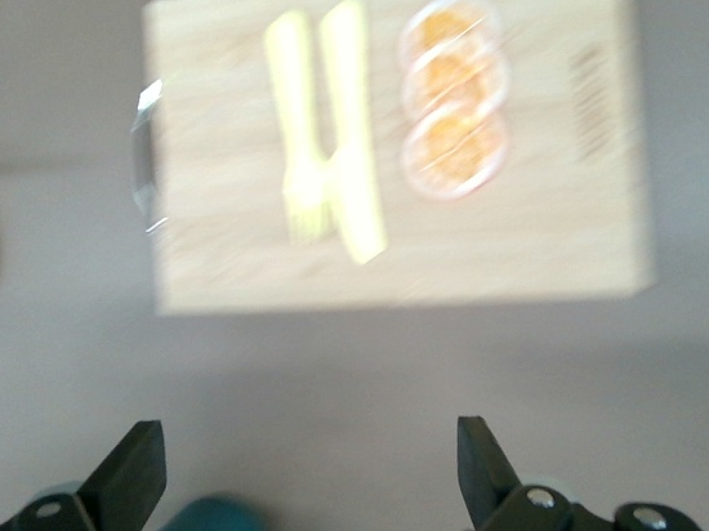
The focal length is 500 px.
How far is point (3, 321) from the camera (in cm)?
42.0
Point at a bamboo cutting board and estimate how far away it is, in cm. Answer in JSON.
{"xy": [554, 230], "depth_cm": 32.2}
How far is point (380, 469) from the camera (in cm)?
35.9
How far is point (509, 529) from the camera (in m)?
0.09
